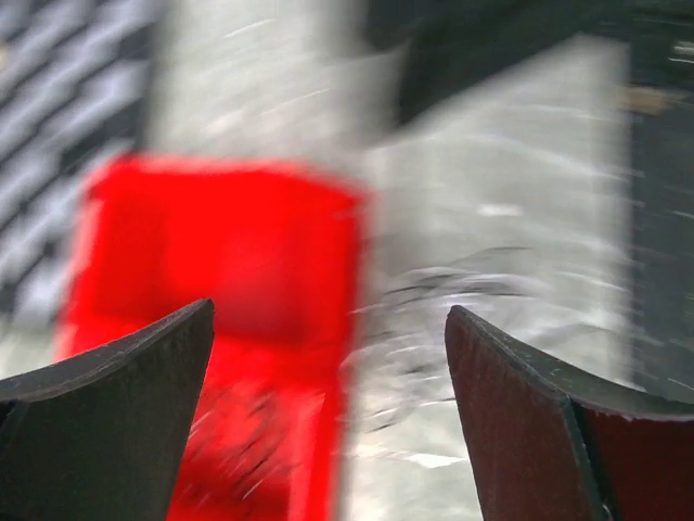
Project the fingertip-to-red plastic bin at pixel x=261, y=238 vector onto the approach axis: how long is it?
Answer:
5.7 inches
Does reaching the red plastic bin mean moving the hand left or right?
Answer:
left
